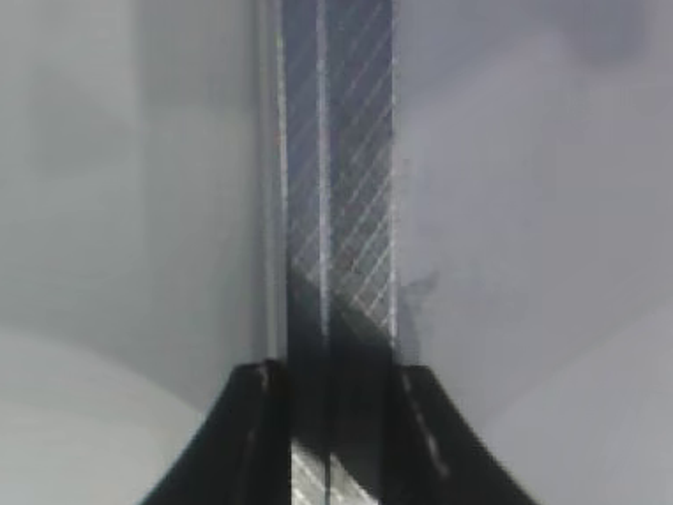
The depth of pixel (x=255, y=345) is 13 cm.
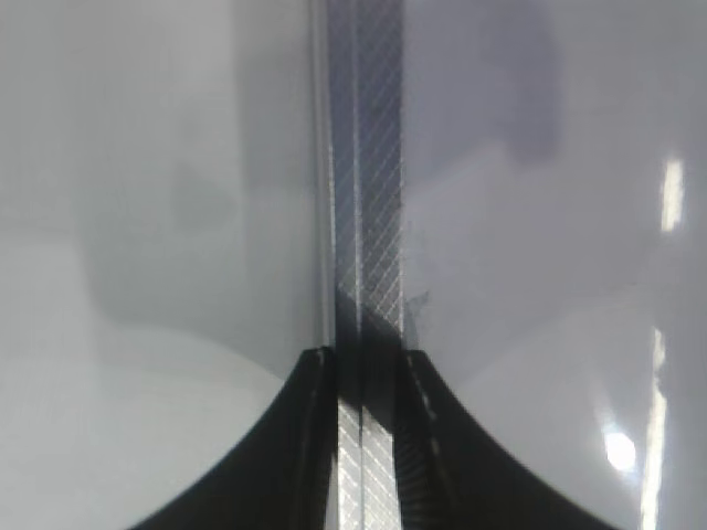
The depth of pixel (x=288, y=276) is 13 cm.
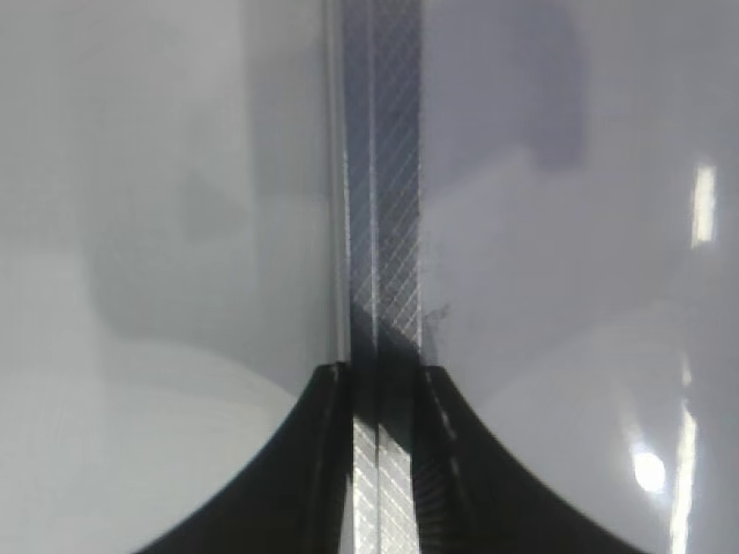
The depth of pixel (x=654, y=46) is 14 cm.
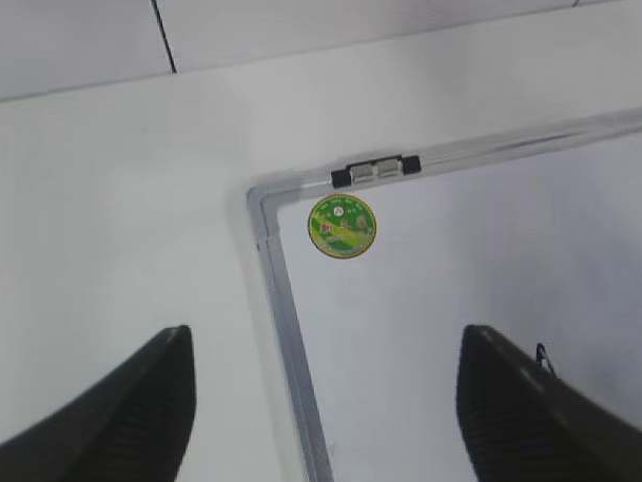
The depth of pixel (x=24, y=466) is 7 cm.
